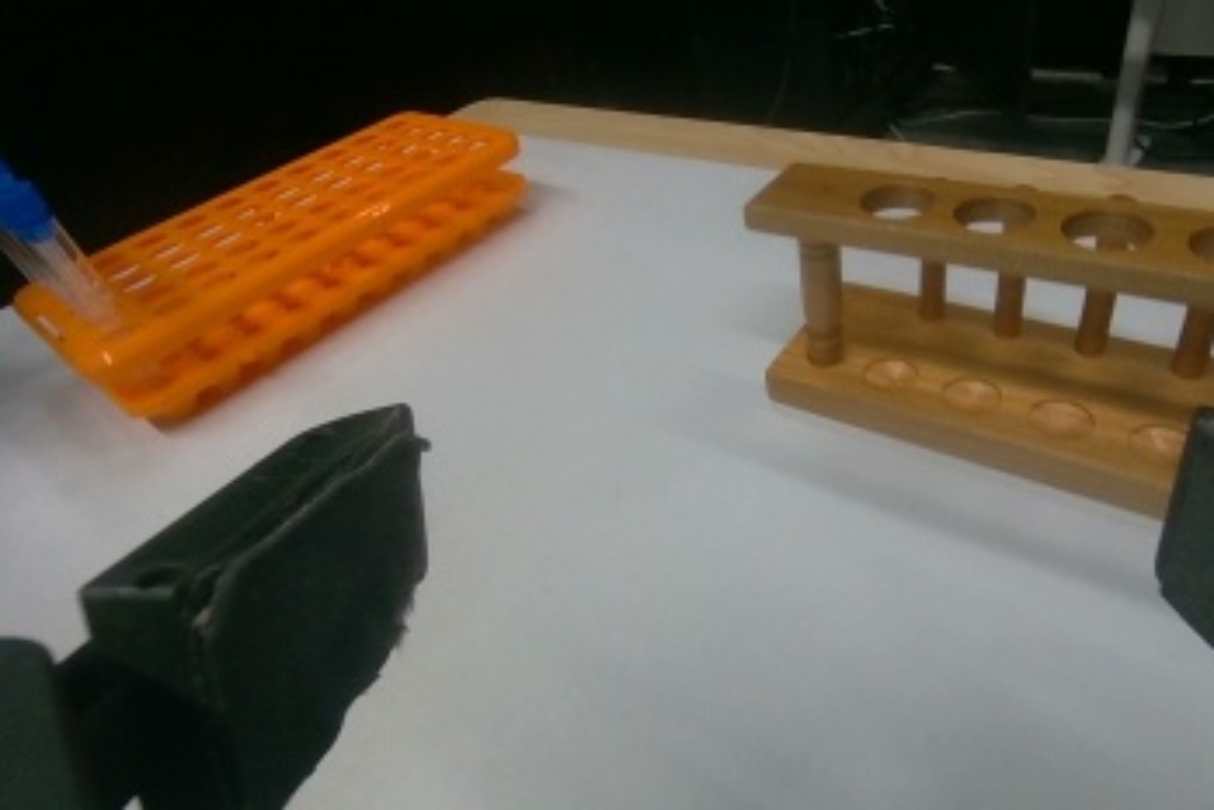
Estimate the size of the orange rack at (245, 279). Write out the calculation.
Actual size ≈ 23.0 cm
Edges: (74, 366), (510, 158)
Apparent size = √((510 − 74)² + (366 − 158)²) = 483 px
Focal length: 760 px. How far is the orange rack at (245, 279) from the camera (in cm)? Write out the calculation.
Depth = focal length × actual size ÷ apparent size = 760 × 23.0 ÷ 483 = 36.2 cm
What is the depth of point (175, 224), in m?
0.42
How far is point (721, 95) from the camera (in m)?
1.62
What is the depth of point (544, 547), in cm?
26.2
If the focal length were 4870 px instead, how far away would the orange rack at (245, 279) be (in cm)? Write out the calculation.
Depth = focal length × actual size ÷ apparent size = 4870 × 23.0 ÷ 483 = 231.9 cm
